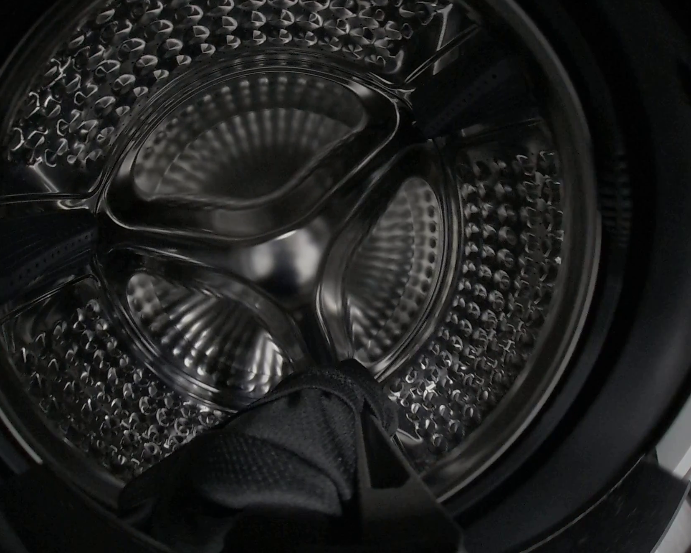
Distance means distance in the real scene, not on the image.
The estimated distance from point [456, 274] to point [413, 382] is 166 mm.
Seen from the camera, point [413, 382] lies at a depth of 286 mm.
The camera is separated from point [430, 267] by 294 mm.
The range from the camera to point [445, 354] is 276 mm.
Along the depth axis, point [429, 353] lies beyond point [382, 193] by 63 mm.
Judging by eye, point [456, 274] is 287 mm from the camera.
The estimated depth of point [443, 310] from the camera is 299 mm.
